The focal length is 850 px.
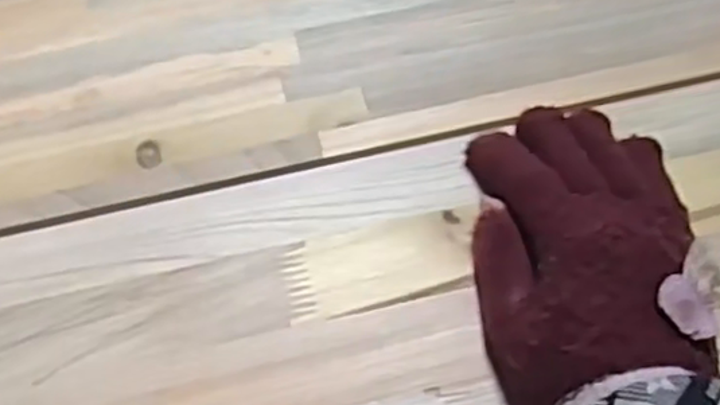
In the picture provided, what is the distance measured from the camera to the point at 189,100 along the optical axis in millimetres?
443

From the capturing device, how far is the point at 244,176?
427 millimetres

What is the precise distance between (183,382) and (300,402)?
5.4cm

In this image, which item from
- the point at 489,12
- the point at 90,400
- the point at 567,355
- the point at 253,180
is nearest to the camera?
the point at 567,355

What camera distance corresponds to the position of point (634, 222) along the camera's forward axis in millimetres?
374

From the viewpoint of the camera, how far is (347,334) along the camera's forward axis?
0.398 meters

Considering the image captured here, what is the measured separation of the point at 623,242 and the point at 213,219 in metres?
0.189

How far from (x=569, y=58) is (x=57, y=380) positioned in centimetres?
30.7

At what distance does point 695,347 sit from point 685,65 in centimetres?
16.4

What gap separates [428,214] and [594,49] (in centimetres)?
13.1

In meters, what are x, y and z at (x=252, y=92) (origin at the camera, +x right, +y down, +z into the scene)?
(-0.058, -0.059, 0.446)

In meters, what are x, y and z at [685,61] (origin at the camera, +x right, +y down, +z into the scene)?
(0.168, -0.074, 0.454)

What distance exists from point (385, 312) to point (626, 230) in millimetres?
114

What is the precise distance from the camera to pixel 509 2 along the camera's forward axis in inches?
18.55

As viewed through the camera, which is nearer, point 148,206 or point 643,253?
point 643,253

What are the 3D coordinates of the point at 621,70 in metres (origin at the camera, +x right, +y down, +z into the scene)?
(0.135, -0.069, 0.452)

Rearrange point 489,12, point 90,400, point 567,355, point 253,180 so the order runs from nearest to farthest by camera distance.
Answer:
point 567,355 < point 90,400 < point 253,180 < point 489,12

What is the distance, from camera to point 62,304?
0.401m

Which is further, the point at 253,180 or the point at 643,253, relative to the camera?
the point at 253,180

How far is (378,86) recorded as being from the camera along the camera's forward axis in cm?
44.7

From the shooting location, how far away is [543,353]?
1.156 ft

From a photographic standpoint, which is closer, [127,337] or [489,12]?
[127,337]

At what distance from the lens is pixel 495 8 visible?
47.0 centimetres
